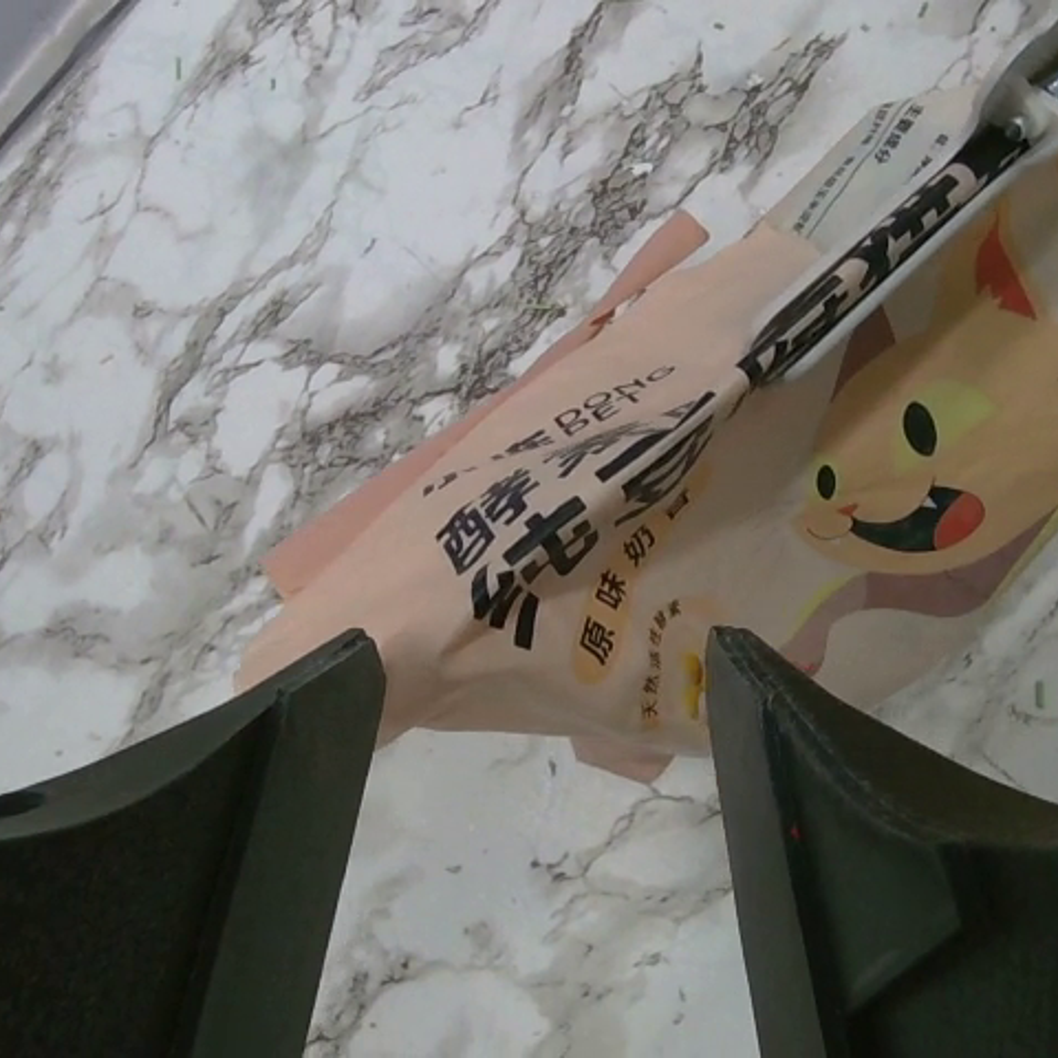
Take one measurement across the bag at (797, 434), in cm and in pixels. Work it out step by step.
True size: about 14.9 cm
Edge pixels: (644, 252), (969, 638)
Apparent size = sqrt((969 - 644)^2 + (638 - 252)^2) = 505 px
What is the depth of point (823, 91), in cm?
33.4
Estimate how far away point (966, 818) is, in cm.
6.9
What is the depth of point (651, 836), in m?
0.31
